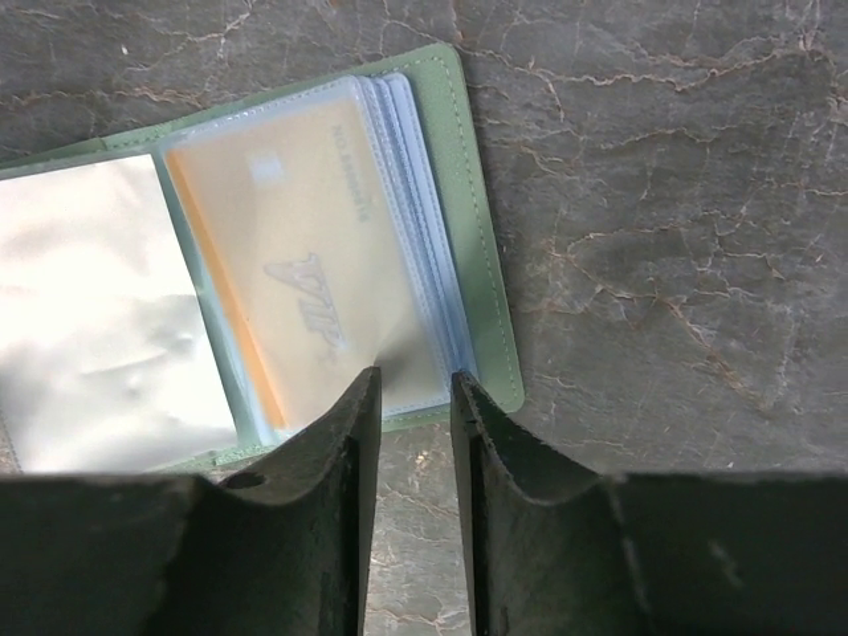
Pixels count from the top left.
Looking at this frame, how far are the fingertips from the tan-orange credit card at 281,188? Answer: approx. 7 centimetres
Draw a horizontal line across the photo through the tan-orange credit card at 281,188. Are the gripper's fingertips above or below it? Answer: below
